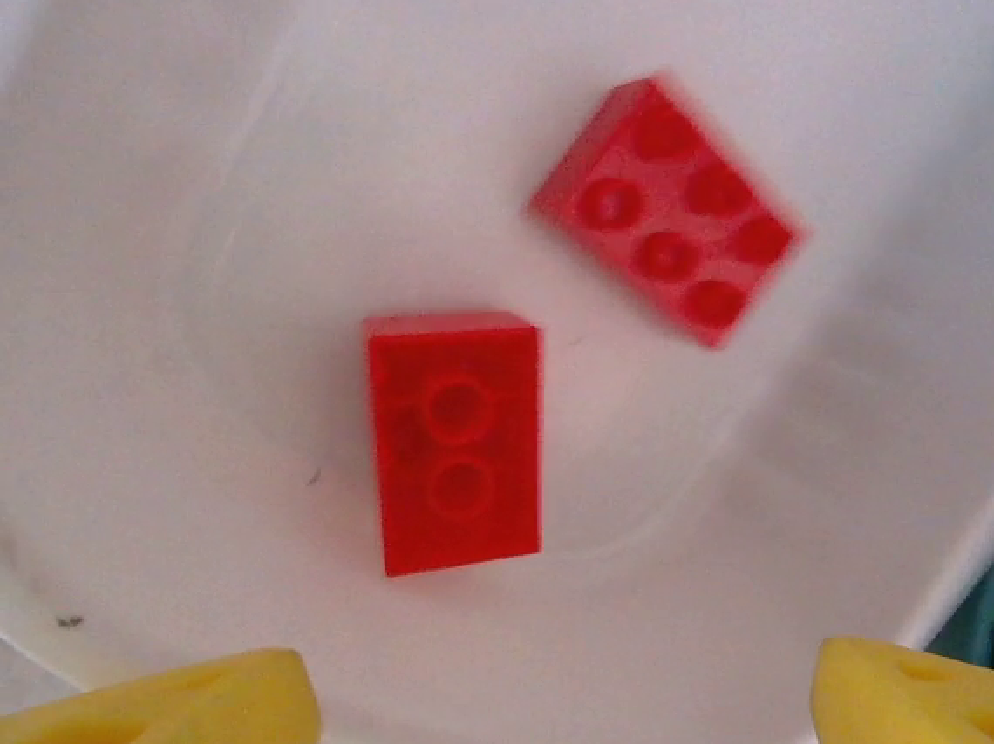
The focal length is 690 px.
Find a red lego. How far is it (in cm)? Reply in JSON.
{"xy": [450, 378], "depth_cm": 12.8}
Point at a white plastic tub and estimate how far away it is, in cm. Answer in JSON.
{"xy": [241, 175], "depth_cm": 12.9}
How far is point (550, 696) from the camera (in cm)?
13.2
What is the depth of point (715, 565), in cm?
16.4
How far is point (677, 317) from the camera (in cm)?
14.7
